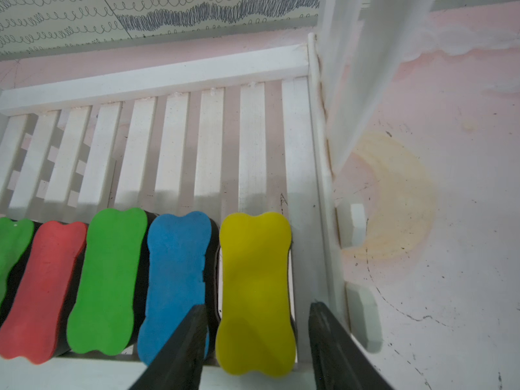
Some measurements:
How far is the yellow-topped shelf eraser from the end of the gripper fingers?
1.3 cm
